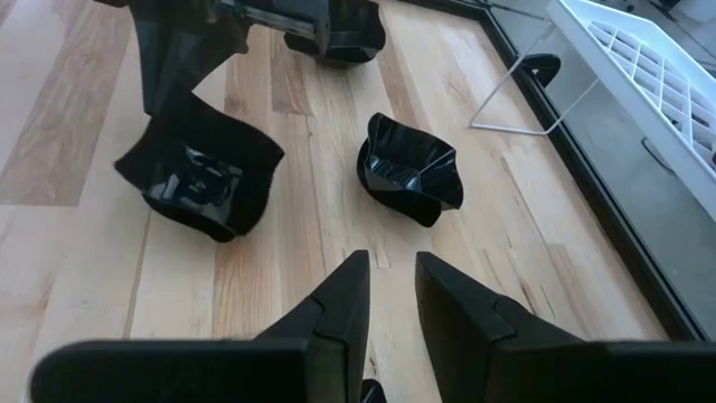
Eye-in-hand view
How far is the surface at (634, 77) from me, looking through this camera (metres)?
0.290 m.
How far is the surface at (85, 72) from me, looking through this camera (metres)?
0.305 m.
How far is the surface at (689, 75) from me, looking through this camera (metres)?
0.329 m.
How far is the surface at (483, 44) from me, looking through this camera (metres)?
0.581 m.
